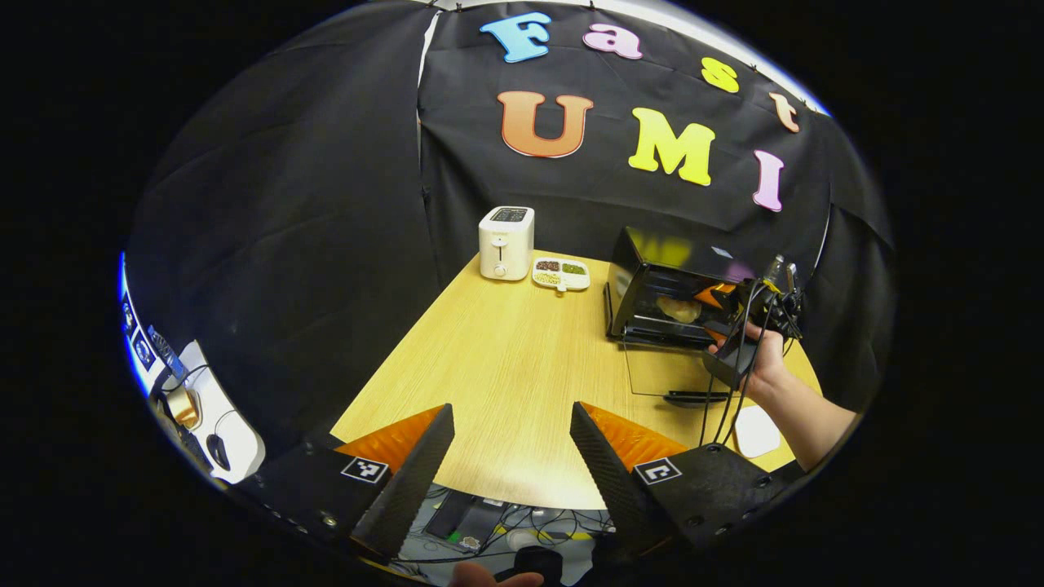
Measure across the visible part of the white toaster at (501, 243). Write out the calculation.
Actual span ≈ 12.4 cm
Edge pixels: (479, 243), (533, 243)
Span in pixels = 533 - 479 = 54 px
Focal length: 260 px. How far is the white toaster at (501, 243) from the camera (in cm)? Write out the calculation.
Distance = focal length × actual span / span in pixels = 260 × 12.4 / 54 = 59.7 cm
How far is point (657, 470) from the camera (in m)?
0.065
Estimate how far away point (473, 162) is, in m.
0.704
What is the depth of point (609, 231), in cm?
81.4
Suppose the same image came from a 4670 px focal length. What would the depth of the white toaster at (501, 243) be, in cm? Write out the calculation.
Distance = focal length × actual span / span in pixels = 4670 × 12.4 / 54 = 1072.4 cm
